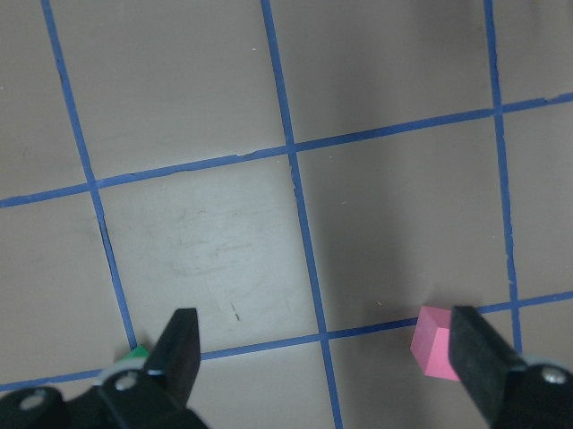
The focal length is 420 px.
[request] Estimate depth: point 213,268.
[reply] 19.9 inches.
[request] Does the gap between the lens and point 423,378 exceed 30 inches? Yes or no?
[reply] No.
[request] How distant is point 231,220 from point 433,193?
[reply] 9.4 inches.
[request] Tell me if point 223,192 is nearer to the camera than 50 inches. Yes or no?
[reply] Yes.
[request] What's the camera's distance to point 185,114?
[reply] 18.6 inches.
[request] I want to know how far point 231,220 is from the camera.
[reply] 19.5 inches.
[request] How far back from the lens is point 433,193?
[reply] 19.2 inches.
